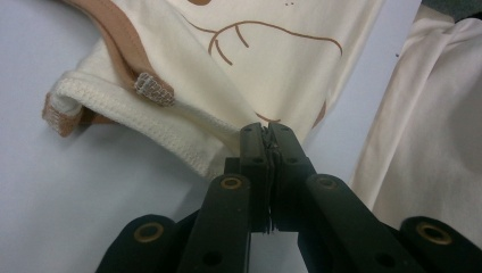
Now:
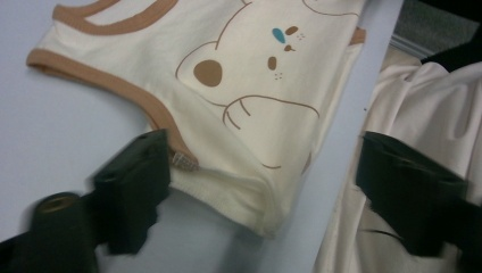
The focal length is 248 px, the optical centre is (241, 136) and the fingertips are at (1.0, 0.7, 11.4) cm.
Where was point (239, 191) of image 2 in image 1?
[223, 144]
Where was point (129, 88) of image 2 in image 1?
out of view
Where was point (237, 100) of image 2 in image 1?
[231, 26]
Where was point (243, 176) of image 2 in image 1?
[231, 125]
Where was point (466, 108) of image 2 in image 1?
out of view
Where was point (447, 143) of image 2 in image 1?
out of view
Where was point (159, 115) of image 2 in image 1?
[118, 26]
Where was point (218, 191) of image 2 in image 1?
[195, 140]
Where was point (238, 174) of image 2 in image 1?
[224, 121]
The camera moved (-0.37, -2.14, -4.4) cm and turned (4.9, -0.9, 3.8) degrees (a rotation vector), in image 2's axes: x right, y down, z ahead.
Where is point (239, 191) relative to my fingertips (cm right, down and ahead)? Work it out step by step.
In image 1: (223, 144)
Lens distortion: small
With the camera's turn undone = (223, 144) rotated by (-4.9, 0.9, -3.8) degrees = (228, 166)
Disparity in y = 166 - 191 = -25 px
Pixels from centre = 166 - 136 = 30 px
Depth = (focal length · move down - pixels from centre · move ahead) / disparity = (248 · (-2.14) - 30 · (-4.4)) / (-25) = (-530.72 - (-132)) / (-25) = -398.72 / (-25) = 15.9 cm
Right of the camera = (x - centre x) · depth / focal length = (239 - 241) · 15.9 / 248 = -0.1 cm
Down from the camera = (y - centre y) · depth / focal length = (191 - 136) · 15.9 / 248 = 3.5 cm
Offset = (right, down, depth) - fingertips = (-0.1, 3.5, 15.9) - (1.0, 0.7, 11.4) = (-1.1, 2.8, 4.5) cm
Between the fingers? no
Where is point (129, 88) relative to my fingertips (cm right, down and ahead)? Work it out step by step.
In image 1: out of view, so can't triangulate
Depth ≈ 16.8 cm
Right of the camera = (x - centre x) · depth / focal length = (129 - 241) · 16.8 / 248 = -7.6 cm
Down from the camera = (y - centre y) · depth / focal length = (88 - 136) · 16.8 / 248 = -3.3 cm
Offset = (right, down, depth) - fingertips = (-7.6, -3.3, 16.8) - (1.0, 0.7, 11.4) = (-8.6, -4.0, 5.4) cm
Between the fingers? no
